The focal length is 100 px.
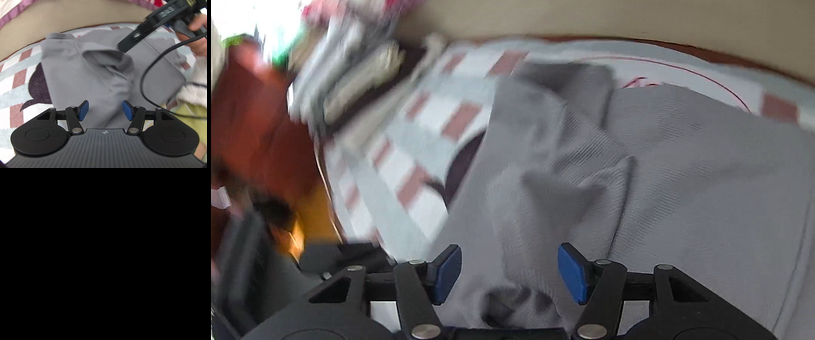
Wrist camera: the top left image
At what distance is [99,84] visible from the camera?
219 mm

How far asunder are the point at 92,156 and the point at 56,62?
0.276m

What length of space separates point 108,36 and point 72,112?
34.1 centimetres

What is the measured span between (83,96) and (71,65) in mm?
100

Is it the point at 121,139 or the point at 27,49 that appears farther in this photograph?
the point at 27,49

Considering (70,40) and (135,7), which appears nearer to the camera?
(70,40)

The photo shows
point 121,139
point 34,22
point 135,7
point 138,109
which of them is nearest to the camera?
point 121,139

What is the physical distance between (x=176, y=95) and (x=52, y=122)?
292 mm

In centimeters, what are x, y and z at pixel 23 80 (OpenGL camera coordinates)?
(-27.1, 0.8, -23.4)

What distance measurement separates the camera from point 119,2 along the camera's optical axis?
347 mm

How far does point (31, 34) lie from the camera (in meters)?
0.307

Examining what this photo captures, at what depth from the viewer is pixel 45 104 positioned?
20.0 cm

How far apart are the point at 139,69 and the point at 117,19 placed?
36.3 cm

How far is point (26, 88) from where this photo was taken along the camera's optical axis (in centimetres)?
22.0

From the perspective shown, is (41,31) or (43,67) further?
(41,31)

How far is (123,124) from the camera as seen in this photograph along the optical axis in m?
0.173

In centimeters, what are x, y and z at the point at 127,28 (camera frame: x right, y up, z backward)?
(11.1, 26.3, -40.7)

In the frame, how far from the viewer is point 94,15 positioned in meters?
0.380

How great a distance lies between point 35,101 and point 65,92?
9.5cm

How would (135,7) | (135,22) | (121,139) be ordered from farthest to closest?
(135,22) > (135,7) > (121,139)

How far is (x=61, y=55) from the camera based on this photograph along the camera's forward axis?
270mm

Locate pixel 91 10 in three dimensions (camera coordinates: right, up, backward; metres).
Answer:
(-0.062, 0.333, -0.352)

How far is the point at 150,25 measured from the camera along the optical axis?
12.2cm
